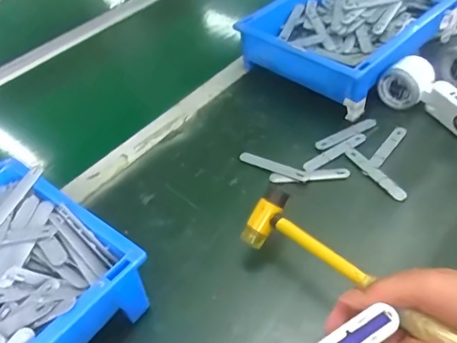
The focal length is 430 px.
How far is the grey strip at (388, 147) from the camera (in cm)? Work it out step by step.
Edges: (403, 127), (372, 165)
Physical size: about 6.1 cm
Size in the image = sqrt((403 - 372)^2 + (165 - 127)^2) = 49 px
Depth = focal length * physical size / size in the image = 430 * 6.1 / 49 = 53.5 cm
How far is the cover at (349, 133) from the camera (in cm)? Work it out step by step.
Edges: (315, 148), (375, 120)
Physical size: about 8.8 cm
Size in the image = sqrt((375 - 315)^2 + (148 - 120)^2) = 66 px
Depth = focal length * physical size / size in the image = 430 * 8.8 / 66 = 57.3 cm
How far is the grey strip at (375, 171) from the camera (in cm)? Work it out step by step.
Edges: (346, 150), (404, 199)
Physical size: about 9.2 cm
Size in the image = sqrt((404 - 346)^2 + (199 - 150)^2) = 76 px
Depth = focal length * physical size / size in the image = 430 * 9.2 / 76 = 52.1 cm
